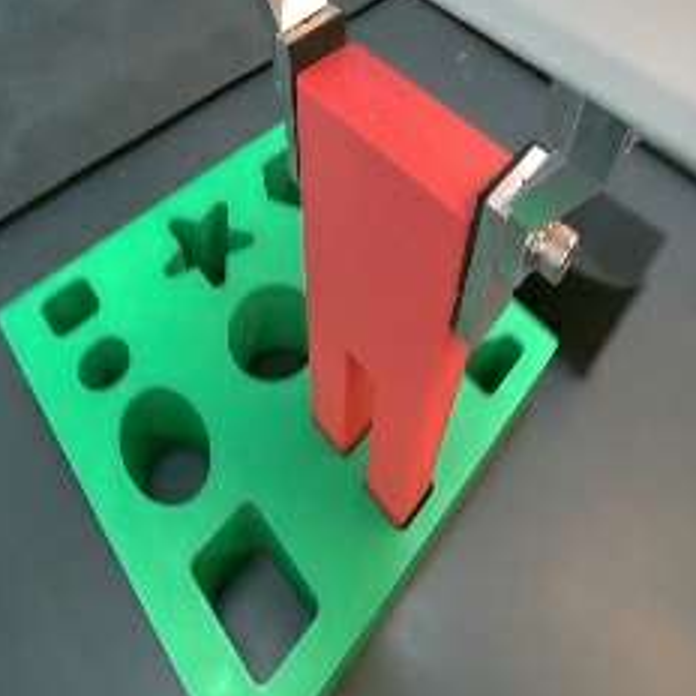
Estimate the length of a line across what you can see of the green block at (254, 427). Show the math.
True size ≈ 23.5 cm
Edges: (52, 279), (422, 551)
Size in the image = √((422 - 52)² + (551 - 279)²) = 459 px
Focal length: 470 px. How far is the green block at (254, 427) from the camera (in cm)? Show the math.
Distance from the camera = focal length · true size / size in the image = 470 · 23.5 / 459 = 24.1 cm
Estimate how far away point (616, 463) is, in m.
0.294
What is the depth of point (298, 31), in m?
0.130
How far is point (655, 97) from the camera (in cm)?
6.3
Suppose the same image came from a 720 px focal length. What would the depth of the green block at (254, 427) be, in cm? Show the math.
Distance from the camera = focal length · true size / size in the image = 720 · 23.5 / 459 = 36.9 cm
